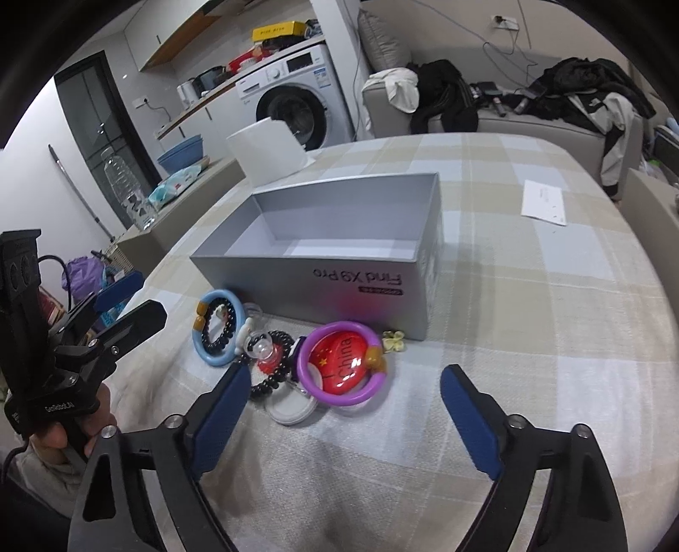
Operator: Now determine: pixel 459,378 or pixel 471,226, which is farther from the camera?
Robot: Pixel 471,226.
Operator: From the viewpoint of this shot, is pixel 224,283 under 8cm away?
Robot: No.
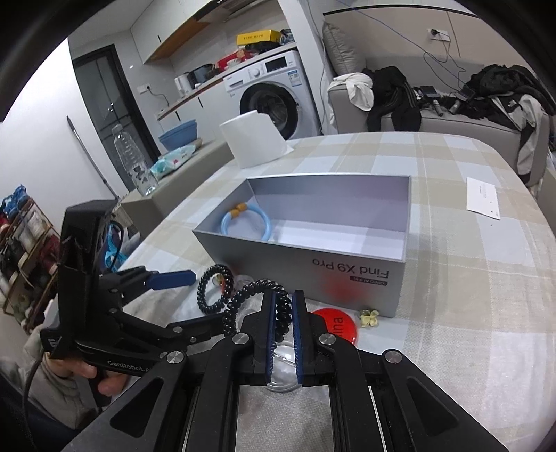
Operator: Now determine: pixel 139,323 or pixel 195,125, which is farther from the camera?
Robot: Pixel 195,125.
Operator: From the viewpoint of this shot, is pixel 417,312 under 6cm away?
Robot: No.
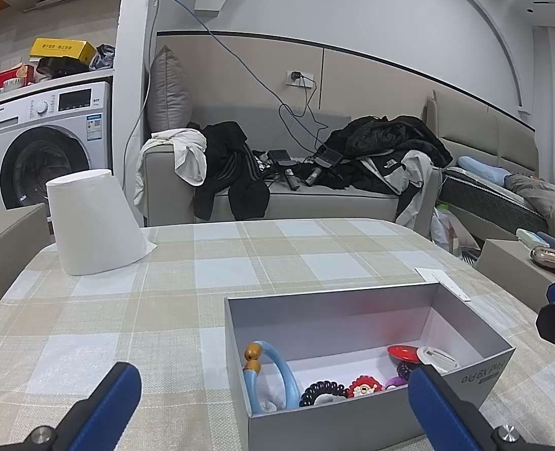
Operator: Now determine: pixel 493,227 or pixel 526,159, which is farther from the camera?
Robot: Pixel 526,159.
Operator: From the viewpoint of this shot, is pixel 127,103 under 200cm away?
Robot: Yes.
